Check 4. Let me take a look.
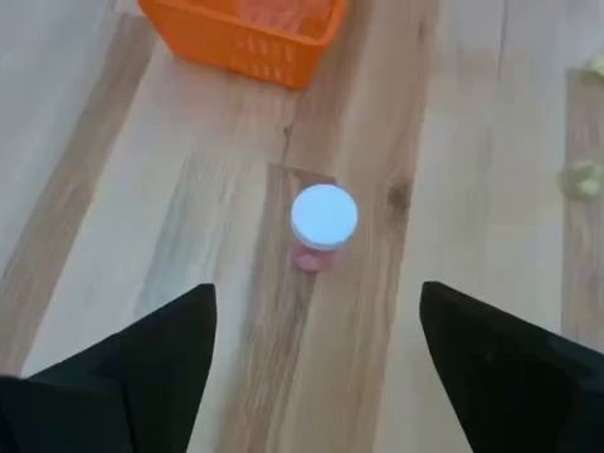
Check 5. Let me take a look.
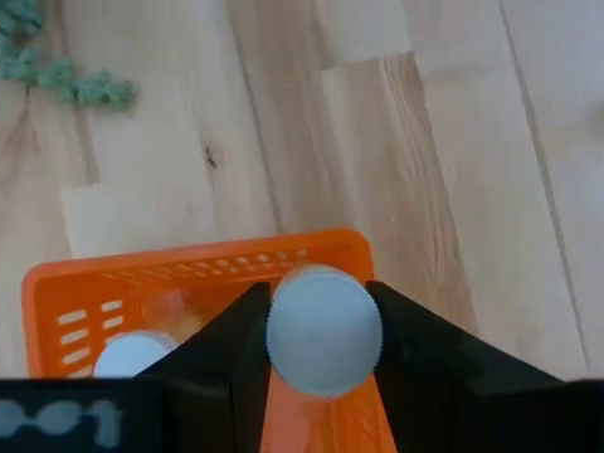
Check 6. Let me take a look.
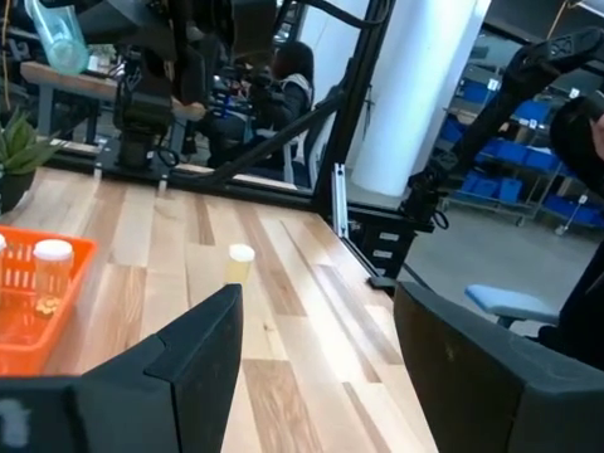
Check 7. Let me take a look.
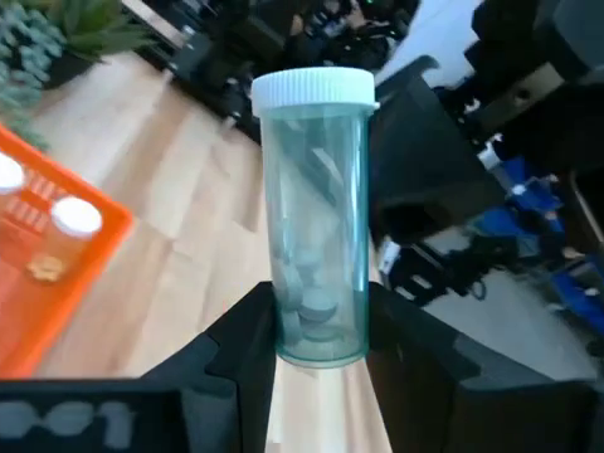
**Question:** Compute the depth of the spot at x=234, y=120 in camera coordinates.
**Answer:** I'd say 601 mm.

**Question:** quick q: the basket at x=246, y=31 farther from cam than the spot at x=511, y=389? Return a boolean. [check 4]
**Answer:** true

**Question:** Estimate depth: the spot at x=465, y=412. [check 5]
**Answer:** Its depth is about 57 mm.

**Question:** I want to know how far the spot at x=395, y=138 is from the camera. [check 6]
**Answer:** Estimated at 3924 mm.

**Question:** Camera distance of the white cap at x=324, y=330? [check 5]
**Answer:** The depth is 86 mm.

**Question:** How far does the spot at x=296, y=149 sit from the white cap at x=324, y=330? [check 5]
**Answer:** ~117 mm

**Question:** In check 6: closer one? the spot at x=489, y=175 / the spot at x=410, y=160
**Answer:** the spot at x=410, y=160

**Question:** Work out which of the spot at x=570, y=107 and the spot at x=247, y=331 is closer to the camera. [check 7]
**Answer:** I'd say the spot at x=247, y=331.

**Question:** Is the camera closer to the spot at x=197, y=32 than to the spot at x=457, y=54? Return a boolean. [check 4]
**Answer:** true

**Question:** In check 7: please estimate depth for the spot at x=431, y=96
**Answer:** Looks like 151 mm.

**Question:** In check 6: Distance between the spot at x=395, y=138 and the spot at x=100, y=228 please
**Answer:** Looks like 3700 mm.

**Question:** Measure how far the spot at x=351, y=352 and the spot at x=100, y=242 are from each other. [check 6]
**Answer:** The distance is about 319 mm.

